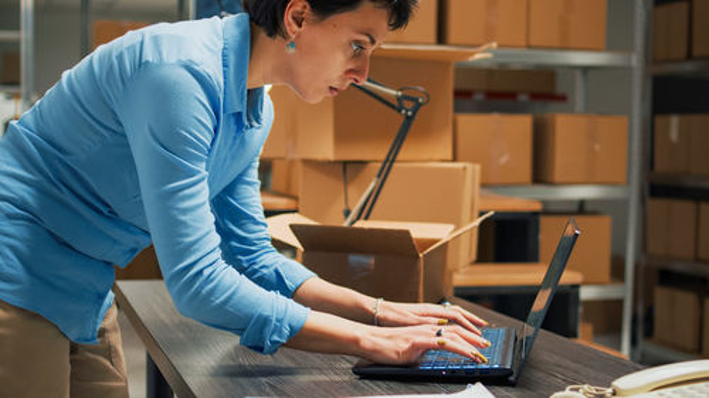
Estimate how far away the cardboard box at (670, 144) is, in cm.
392.2
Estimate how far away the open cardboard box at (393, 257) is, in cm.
143.3
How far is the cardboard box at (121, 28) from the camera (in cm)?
397.9
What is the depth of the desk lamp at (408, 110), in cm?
199.3
